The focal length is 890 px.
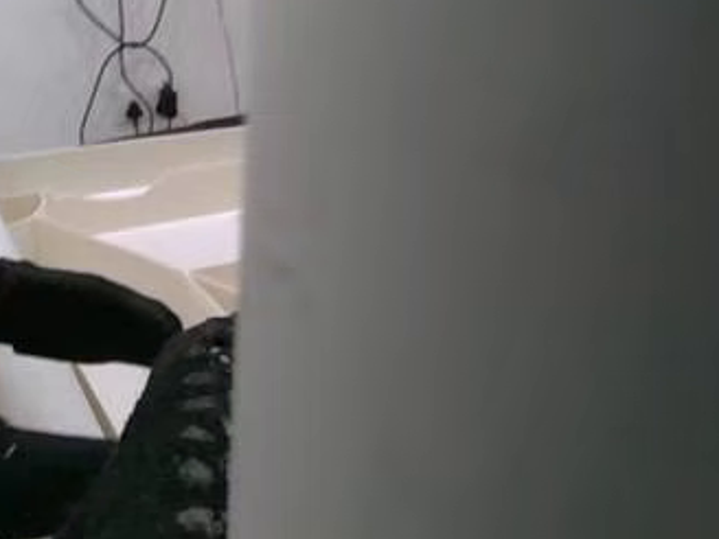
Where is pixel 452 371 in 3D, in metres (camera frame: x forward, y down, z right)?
(0.055, 0.006, 0.006)

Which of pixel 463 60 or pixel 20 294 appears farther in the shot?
pixel 20 294

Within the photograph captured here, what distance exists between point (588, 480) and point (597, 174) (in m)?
0.019

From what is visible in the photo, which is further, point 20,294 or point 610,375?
point 20,294

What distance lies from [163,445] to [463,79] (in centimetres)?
4.1

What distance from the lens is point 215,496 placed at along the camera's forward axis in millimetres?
69

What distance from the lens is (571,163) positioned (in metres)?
0.049

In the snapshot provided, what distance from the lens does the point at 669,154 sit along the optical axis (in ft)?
0.157

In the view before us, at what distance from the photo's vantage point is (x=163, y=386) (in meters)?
0.086

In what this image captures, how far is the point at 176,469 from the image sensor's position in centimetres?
7.0

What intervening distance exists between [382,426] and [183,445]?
0.023 meters

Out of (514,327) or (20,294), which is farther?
(20,294)

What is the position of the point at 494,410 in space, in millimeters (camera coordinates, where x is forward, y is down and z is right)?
(55, 9, 8)

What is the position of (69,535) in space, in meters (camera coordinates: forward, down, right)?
(0.067, 0.021, -0.022)

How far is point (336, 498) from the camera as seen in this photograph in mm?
60

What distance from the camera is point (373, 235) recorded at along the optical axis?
0.053 m

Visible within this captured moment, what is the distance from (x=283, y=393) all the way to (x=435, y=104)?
0.022m

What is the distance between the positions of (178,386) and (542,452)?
4.1cm

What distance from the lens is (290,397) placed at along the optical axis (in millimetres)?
59

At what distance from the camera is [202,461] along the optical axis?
0.071 metres

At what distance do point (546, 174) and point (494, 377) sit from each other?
0.013 metres
